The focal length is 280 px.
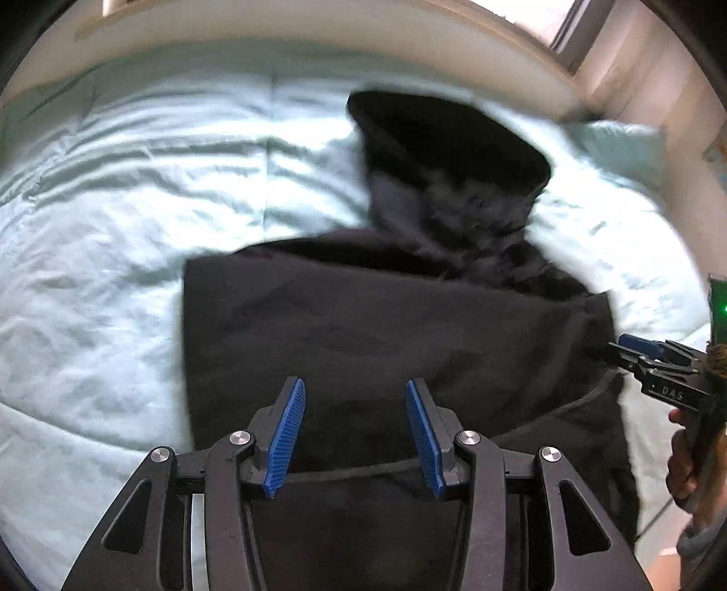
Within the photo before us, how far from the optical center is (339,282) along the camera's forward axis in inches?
8.29

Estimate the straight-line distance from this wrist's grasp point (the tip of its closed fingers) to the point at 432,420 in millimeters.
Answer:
50

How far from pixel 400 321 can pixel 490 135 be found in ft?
0.939

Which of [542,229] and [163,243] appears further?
[542,229]

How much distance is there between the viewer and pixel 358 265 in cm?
23.4

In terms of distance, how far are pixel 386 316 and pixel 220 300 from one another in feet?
0.410

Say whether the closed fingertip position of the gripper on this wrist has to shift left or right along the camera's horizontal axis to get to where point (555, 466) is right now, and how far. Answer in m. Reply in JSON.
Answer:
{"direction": "right", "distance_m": 0.059}

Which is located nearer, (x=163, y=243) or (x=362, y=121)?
(x=163, y=243)

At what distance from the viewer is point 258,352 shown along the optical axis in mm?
179

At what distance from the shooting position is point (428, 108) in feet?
0.886

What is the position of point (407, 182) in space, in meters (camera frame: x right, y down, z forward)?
(0.052, -0.138, 0.280)

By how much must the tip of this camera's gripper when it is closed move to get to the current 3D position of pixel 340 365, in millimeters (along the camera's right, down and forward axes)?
(-13, 3, 58)

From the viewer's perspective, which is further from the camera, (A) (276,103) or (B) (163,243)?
(A) (276,103)

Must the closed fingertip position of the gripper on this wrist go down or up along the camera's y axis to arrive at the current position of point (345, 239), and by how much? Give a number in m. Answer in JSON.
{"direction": "up", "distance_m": 0.094}

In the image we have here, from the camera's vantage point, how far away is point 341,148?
29.7cm

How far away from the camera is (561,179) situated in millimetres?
427

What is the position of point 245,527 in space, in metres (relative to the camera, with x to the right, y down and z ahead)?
(-0.027, 0.050, 0.047)

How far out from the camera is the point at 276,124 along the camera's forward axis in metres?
0.288

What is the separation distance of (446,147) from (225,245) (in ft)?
0.914

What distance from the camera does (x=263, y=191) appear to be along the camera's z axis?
248 mm

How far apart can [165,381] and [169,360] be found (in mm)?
16

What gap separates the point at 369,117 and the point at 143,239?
268 millimetres

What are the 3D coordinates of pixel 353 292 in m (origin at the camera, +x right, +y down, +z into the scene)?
(-0.004, -0.013, 0.210)

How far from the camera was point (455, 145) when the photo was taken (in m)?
0.295

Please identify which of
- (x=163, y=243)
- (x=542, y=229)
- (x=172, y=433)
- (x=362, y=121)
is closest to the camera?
(x=172, y=433)

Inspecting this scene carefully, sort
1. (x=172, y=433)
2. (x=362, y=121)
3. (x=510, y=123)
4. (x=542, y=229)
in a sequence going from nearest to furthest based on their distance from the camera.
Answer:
(x=172, y=433) < (x=362, y=121) < (x=542, y=229) < (x=510, y=123)

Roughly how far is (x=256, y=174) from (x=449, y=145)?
23.2 centimetres
